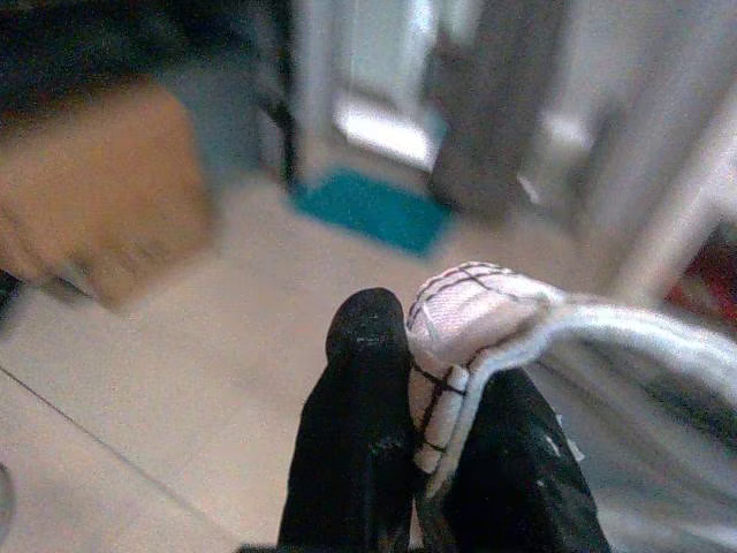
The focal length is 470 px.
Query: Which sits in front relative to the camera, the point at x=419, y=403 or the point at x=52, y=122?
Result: the point at x=419, y=403
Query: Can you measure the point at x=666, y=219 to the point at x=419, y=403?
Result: About 106.3 centimeters apart.
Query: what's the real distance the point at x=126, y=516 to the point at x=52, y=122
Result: It comes to 72.1 centimeters.
